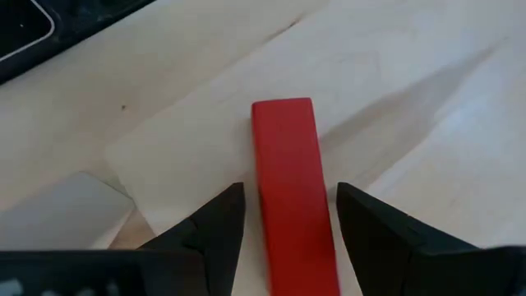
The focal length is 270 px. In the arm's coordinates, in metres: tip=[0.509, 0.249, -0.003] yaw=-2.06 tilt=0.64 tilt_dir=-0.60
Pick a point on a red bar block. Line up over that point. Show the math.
Red bar block: pixel (292, 205)
Spot straight below the gripper: (294, 194)
Gap right in the picture: about -0.003 m
Gap up in the picture: about -0.005 m
Picture right, in the arm's axes = (cos(yaw), sin(yaw)) = (cos(-2.06), sin(-2.06)) = (-0.470, -0.883)
Picture up, in the arm's axes = (-sin(yaw), cos(yaw)) = (0.883, -0.470)
Move = gap right * picture right + gap up * picture up = -0.003 * (-0.470, -0.883) + (-0.005) * (0.883, -0.470) = (-0.003, 0.005) m
New position = tip + move = (0.509, 0.249) + (-0.003, 0.005) = (0.506, 0.254) m
Distance to move = sqrt((-0.003)^2 + 0.005^2) = 0.006 m
Lined up to begin with (within 0.02 m)? 0.006 < 0.02, so yes
